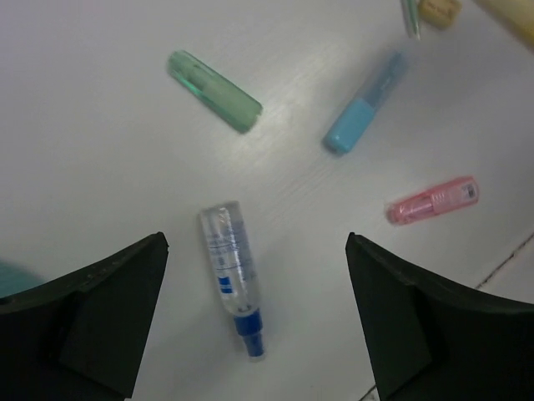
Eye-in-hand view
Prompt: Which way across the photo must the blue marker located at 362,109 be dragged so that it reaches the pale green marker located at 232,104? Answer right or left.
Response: left

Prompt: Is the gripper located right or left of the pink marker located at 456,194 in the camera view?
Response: left

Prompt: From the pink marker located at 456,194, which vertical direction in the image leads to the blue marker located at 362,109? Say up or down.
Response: up

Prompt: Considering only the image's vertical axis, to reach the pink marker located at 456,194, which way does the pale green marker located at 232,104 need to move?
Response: down

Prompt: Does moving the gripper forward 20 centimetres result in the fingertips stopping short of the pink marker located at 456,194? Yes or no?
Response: no

